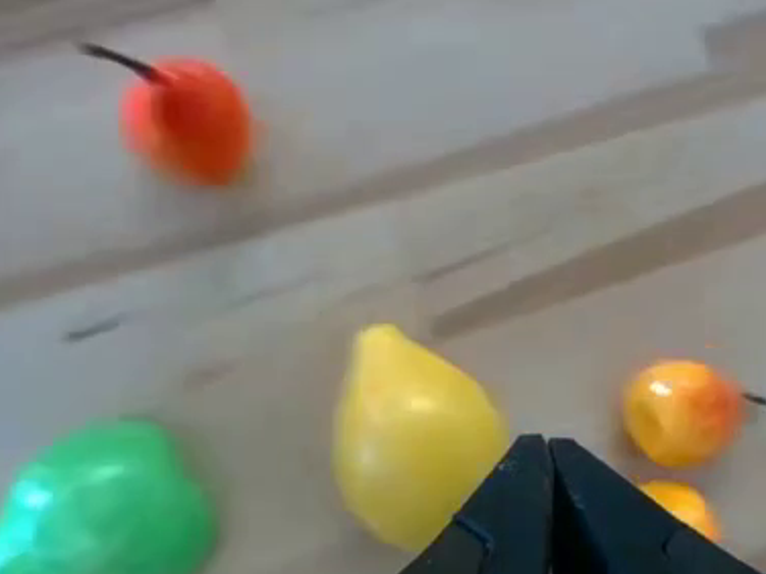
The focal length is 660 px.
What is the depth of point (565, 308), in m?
0.20
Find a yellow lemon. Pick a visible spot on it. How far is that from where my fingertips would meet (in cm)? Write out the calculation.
Where the fingertips would meet: pixel (542, 477), depth ≈ 11.0 cm
Yellow lemon: pixel (412, 432), depth ≈ 15.2 cm
Ahead = object depth − fingertip depth = 15.2 − 11.0 = 4.2 cm
Right of the fingertips ≈ -2.6 cm
Down from the fingertips ≈ -0.3 cm
Total distance = √(ahead² + right² + down²) = √(4.2² + (-2.6)² + (-0.3)²) = 4.9 cm
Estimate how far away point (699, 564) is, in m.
0.07
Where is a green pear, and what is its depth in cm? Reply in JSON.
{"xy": [90, 522], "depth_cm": 15.4}
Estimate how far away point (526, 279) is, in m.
0.20
